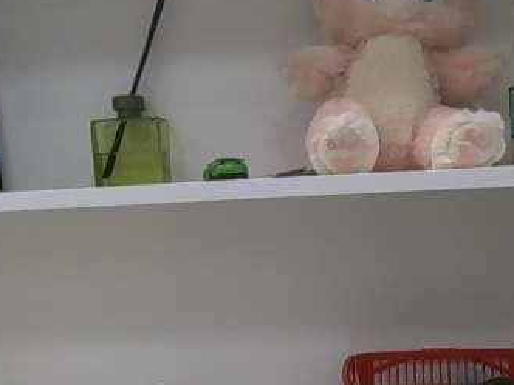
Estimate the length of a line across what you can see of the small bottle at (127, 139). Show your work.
Physical size ≈ 9.7 cm
Edge pixels: (91, 142), (167, 137)
Size in pixels = sqrt((167 - 91)^2 + (142 - 137)^2) = 76 px
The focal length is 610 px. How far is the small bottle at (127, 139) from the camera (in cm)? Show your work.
Depth = focal length * physical size / size in pixels = 610 * 9.7 / 76 = 77.9 cm
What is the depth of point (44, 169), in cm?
82.2
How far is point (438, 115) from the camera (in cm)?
61.4
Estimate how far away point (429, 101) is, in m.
0.657
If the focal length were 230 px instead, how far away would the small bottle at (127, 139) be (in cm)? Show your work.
Depth = focal length * physical size / size in pixels = 230 * 9.7 / 76 = 29.4 cm
